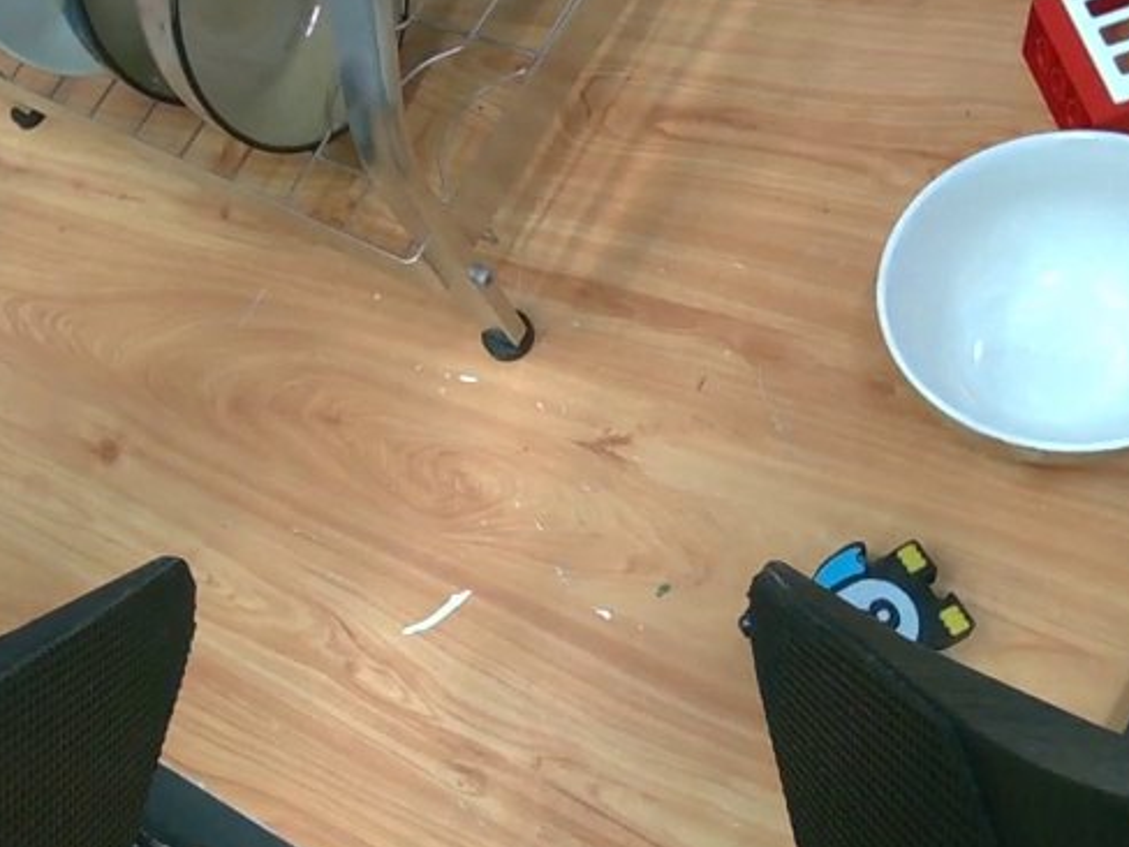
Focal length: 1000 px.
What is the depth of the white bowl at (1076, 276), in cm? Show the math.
True size ≈ 10.9 cm
Opposite edges: (1079, 133), (1079, 454)
Size in pixels = 454 − 133 = 321 px
Depth = focal length × true size ÷ size in pixels = 1000 × 10.9 ÷ 321 = 34.0 cm
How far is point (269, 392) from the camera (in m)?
0.487
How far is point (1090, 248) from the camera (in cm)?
35.0
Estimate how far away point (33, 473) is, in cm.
52.1
